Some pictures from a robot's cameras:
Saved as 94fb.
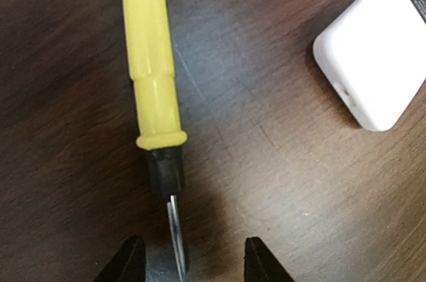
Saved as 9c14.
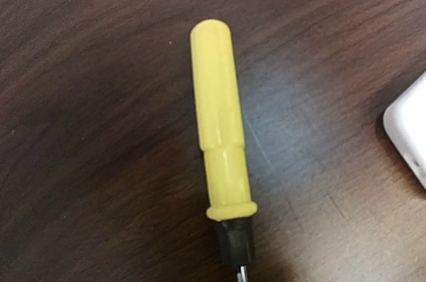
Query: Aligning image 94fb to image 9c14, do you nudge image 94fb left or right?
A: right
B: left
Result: A: right
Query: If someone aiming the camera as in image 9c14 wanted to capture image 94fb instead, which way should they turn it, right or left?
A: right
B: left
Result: A: right
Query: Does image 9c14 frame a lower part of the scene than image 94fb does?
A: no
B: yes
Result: A: no
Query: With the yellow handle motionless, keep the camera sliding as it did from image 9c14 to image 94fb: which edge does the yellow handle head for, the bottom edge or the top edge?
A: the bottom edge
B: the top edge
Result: B: the top edge
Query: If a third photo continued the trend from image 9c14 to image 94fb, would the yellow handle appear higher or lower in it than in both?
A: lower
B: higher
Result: B: higher
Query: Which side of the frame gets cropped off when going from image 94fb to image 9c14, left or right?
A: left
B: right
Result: B: right
